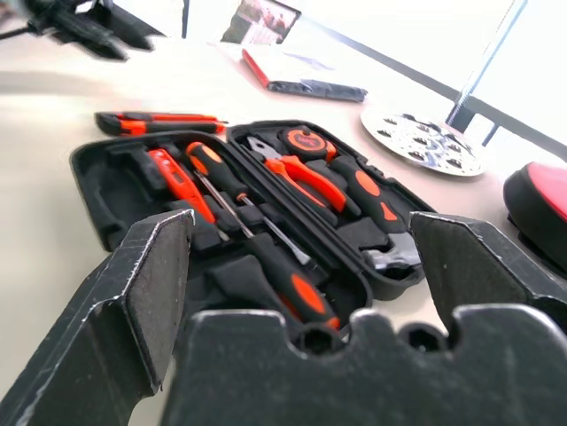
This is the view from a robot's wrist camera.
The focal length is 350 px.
Given the point at (135,258) and the point at (240,243), return the one closer to the camera.
point at (135,258)
Tell me the depth offset from the point at (261,399) to the point at (168,48). Report lengths in m. Just the number.
0.585
Find the distance between the point at (213,214) and the camera. Report lengths in m. Just the number.
0.272
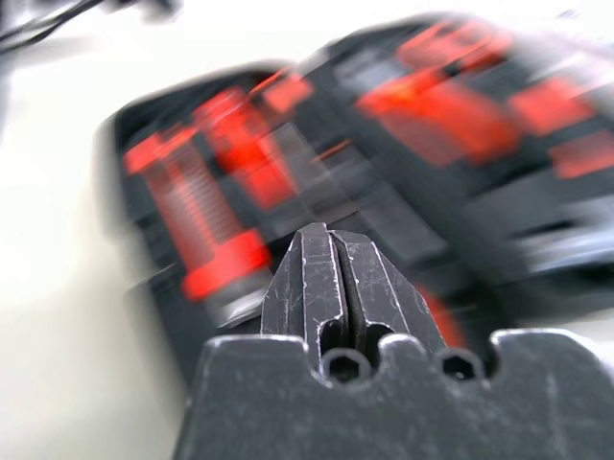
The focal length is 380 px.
Tell me the depth offset from the point at (86,355) to the point at (19,255). Report lengths in m. Just the number.
0.036
Find the distance between the point at (94,384) and the camera. Report lengths in m. Just the number.
0.166
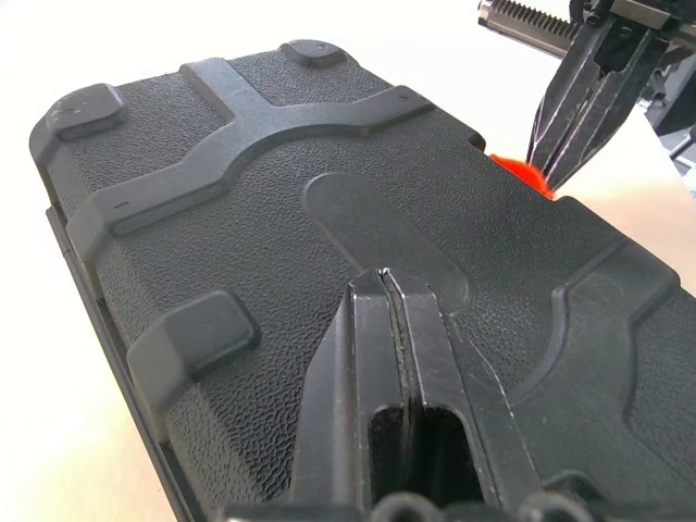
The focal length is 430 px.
Tell me the depth offset from the point at (251,383) to the point at (277,195). Report lengths in m. Just the number.
0.035
Find the distance between the point at (593,32) and the camera. Report lengths in m. Just the number.
0.155
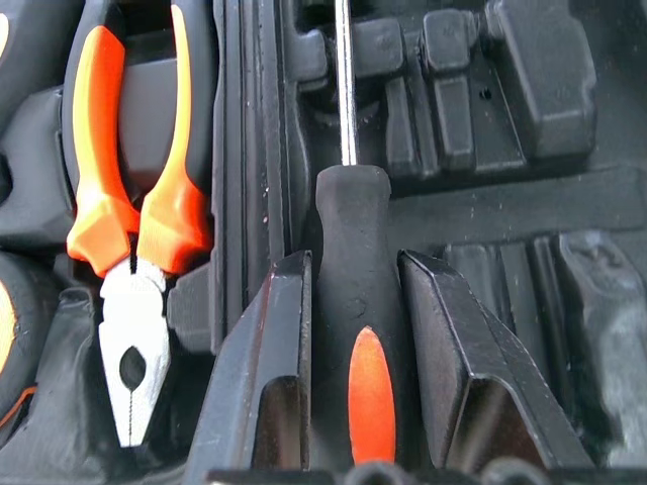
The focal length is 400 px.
Tell me the depth offset from the point at (466,401) to the point at (573,114). Report lengths in m. Just the number.
0.043
Find the distance between the point at (596,279) and the camera. Report lengths in m. Just the number.
0.094
